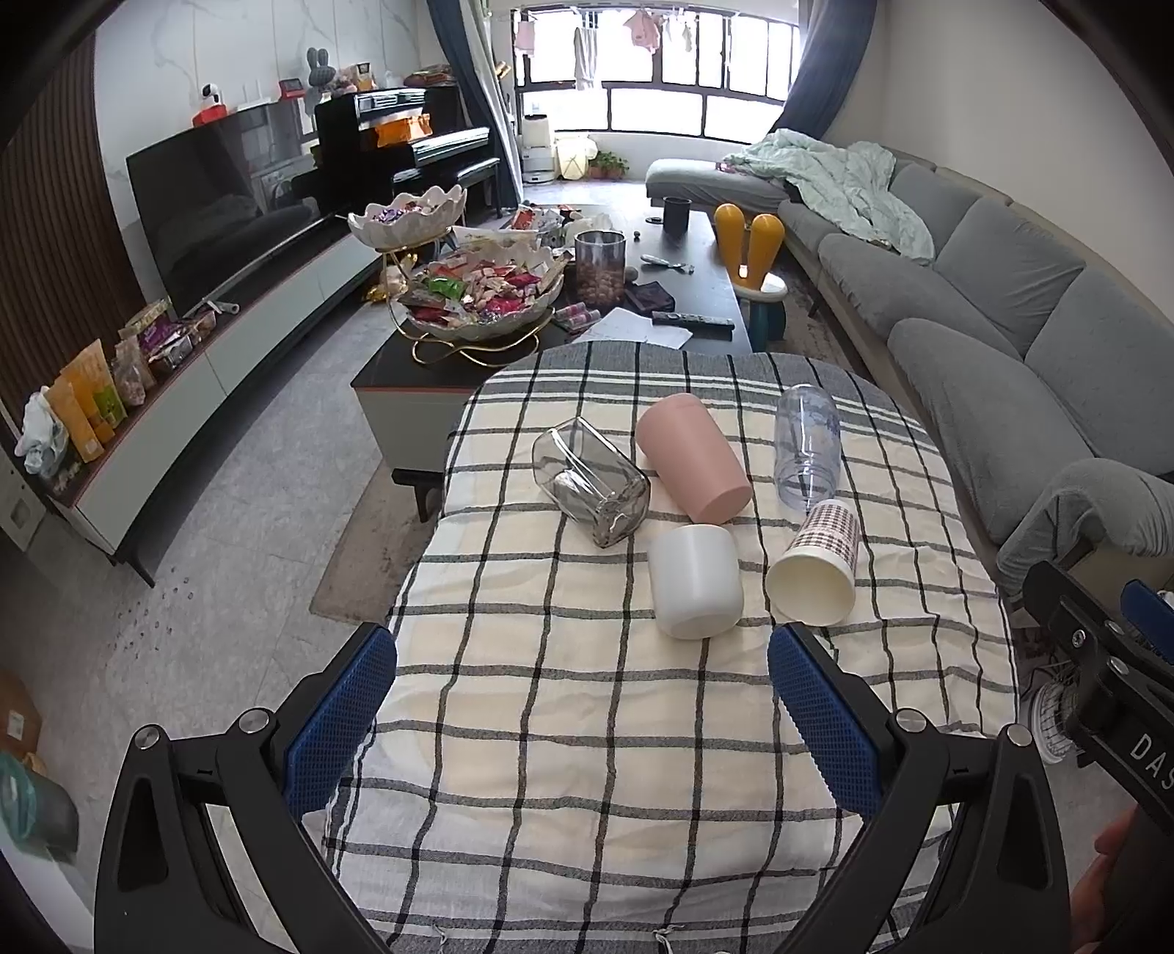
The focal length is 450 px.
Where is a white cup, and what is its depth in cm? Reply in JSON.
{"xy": [697, 590], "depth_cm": 29.4}
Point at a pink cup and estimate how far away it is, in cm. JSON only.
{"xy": [694, 455], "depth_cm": 36.9}
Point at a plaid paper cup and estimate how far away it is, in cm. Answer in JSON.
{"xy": [817, 562], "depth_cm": 29.0}
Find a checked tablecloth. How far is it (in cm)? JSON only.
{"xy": [559, 704], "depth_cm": 29.4}
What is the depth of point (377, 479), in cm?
111.2
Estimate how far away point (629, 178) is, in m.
3.704
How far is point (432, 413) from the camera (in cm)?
72.8
